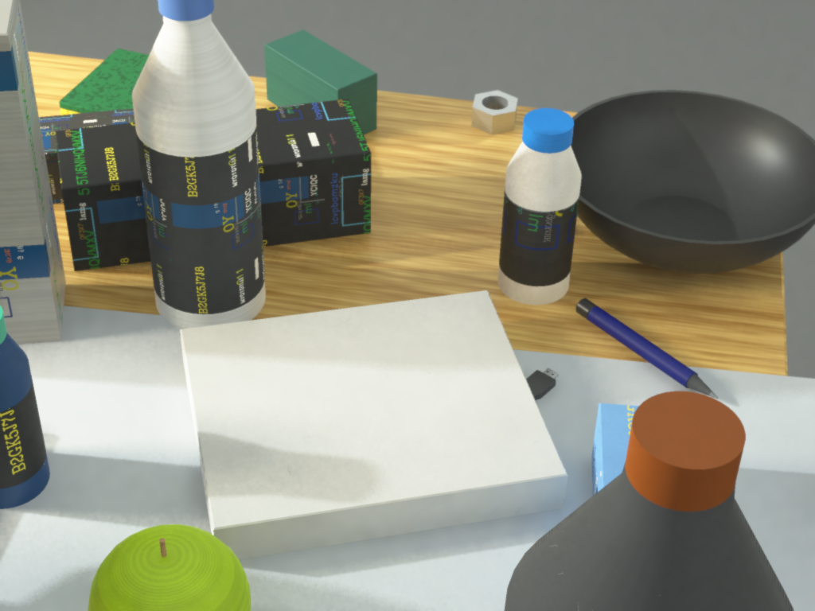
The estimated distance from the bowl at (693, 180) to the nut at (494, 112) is 0.16 m.
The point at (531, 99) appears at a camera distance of 2.75 m.
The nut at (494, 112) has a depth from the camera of 1.07 m.
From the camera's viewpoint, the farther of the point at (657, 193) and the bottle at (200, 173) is the point at (657, 193).
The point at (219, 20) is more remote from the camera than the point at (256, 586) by 2.23 m.
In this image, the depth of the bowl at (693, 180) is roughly 1.02 m.
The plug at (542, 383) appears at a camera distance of 0.85 m.
